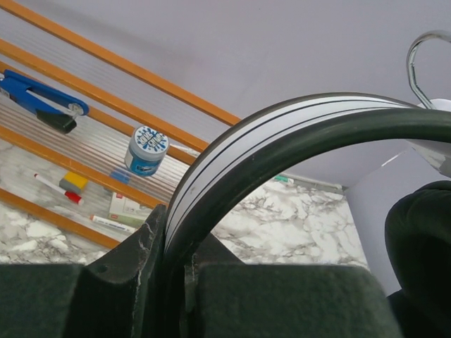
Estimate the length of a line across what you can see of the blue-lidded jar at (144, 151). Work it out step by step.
Actual span ≈ 6.0 cm
Opposite edges: (129, 144), (162, 160)
Span in pixels = √((162 - 129)² + (160 - 144)²) = 37 px
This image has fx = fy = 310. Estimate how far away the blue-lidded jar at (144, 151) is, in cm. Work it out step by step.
Distance = focal length × actual span / span in pixels = 310 × 6.0 / 37 = 50.3 cm
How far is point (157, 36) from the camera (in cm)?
56.3
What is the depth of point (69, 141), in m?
0.541
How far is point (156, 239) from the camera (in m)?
0.096
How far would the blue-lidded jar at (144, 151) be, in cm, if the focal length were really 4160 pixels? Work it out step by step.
Distance = focal length × actual span / span in pixels = 4160 × 6.0 / 37 = 674.6 cm
